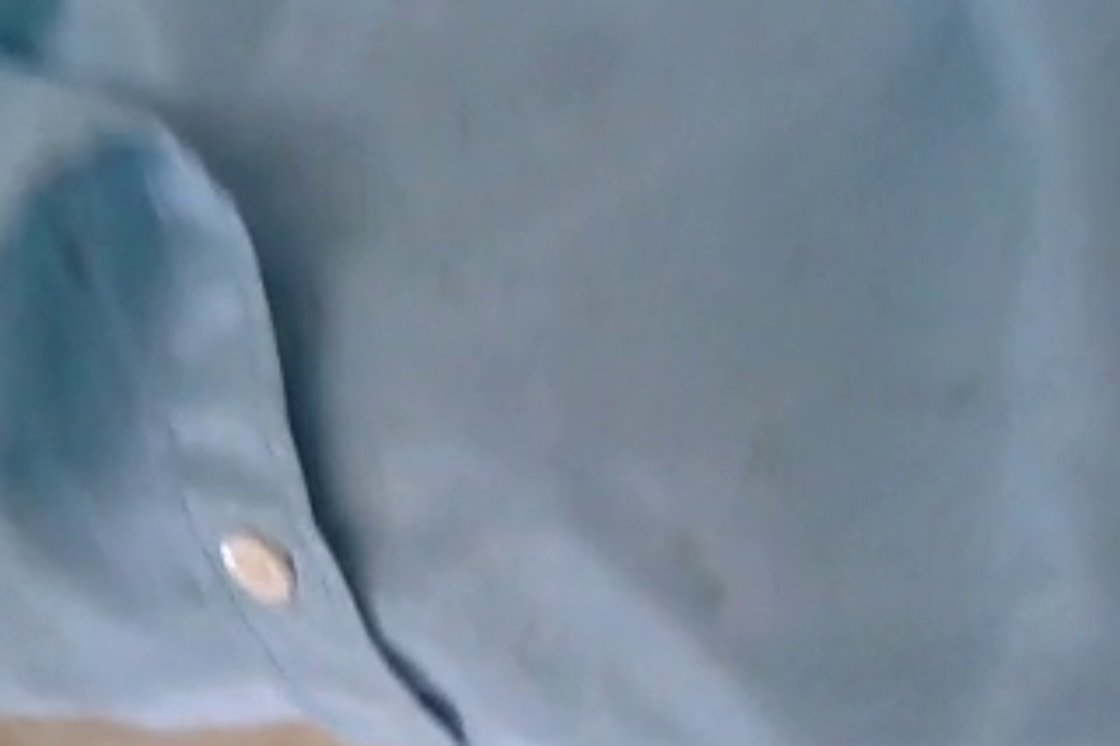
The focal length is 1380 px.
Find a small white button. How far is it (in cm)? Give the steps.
Position in the image: (253, 558)
Endpoints: (230, 536), (291, 598)
Span in pixels = √((291 − 230)² + (598 − 536)²) = 87 px
True span ≈ 1.2 cm
Distance = focal length × true span / span in pixels = 1380 × 1.2 / 87 = 19.0 cm
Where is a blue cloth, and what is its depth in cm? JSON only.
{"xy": [705, 243], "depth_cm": 16.6}
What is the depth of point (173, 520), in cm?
19.8
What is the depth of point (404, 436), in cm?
17.0
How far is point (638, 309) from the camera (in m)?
0.166
